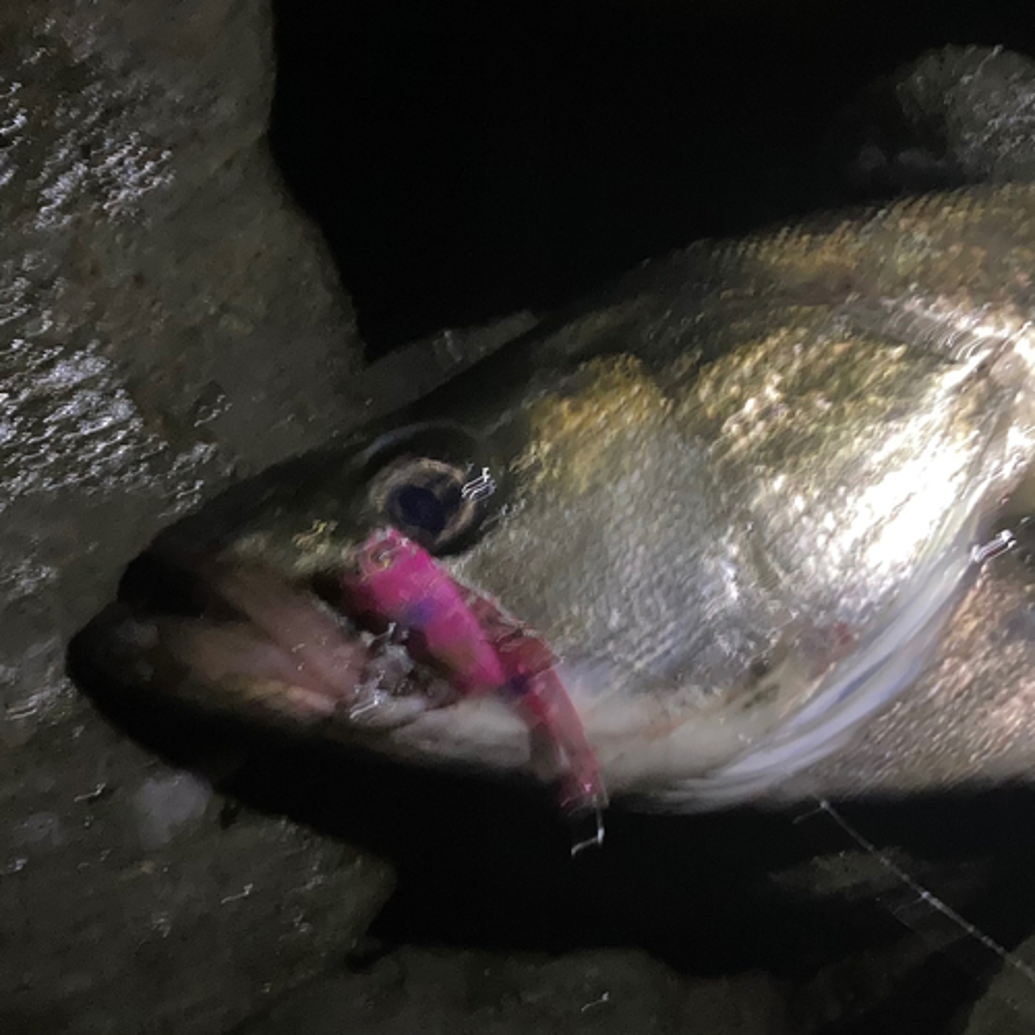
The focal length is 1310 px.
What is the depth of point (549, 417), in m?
0.28
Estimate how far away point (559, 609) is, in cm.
27.7
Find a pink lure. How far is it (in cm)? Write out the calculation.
Pixel: (475, 648)
Edges: (363, 545), (603, 785)
Span in pixels = sqrt((603 - 363)**2 + (785 - 545)**2) = 339 px
Actual span ~ 7.0 cm
Distance from the camera = focal length * actual span / span in pixels = 1310 * 7.0 / 339 = 27.1 cm
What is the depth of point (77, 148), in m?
0.35
